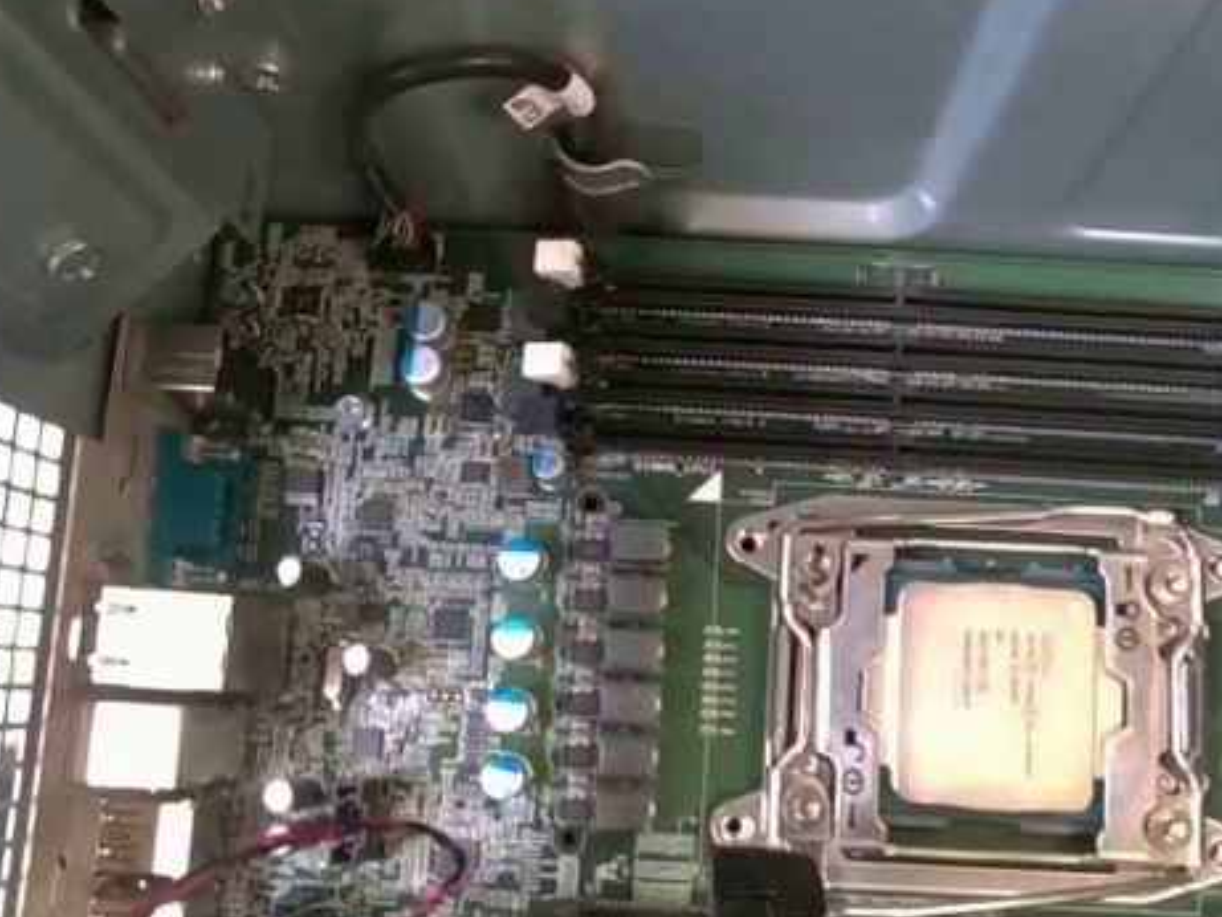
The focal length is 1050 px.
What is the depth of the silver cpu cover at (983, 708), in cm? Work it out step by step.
Actual span ≈ 8.1 cm
Edges: (769, 700), (1198, 718)
Apparent span = √((1198 − 769)² + (718 − 700)²) = 429 px
Distance from the camera = focal length × actual span / apparent span = 1050 × 8.1 / 429 = 19.8 cm
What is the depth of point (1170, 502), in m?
0.208
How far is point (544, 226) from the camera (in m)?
0.216
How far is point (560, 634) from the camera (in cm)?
20.4
